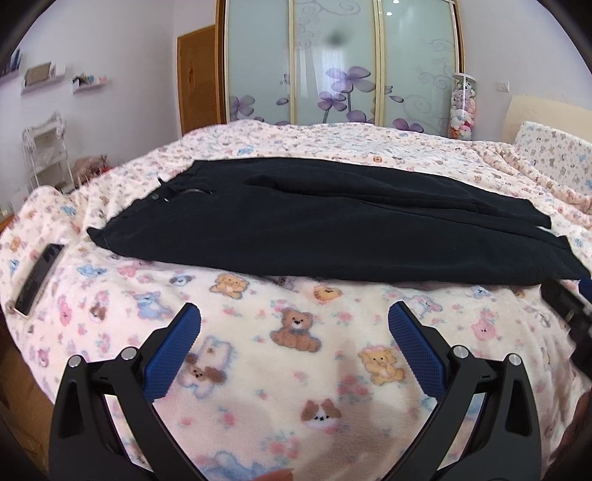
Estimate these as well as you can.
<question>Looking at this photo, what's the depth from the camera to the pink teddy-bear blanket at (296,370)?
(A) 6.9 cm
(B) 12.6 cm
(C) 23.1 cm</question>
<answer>(B)</answer>
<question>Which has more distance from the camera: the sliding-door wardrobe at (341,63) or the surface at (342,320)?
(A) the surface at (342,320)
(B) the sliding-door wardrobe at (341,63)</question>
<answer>(B)</answer>
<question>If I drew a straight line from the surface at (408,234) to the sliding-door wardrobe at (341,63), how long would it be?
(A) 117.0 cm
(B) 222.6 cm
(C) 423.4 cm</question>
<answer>(B)</answer>
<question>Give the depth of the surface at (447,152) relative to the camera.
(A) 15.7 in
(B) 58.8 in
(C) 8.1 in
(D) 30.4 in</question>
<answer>(D)</answer>
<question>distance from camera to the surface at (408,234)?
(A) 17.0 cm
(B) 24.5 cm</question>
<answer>(B)</answer>
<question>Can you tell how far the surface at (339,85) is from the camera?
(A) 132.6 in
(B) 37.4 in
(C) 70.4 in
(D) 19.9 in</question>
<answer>(C)</answer>
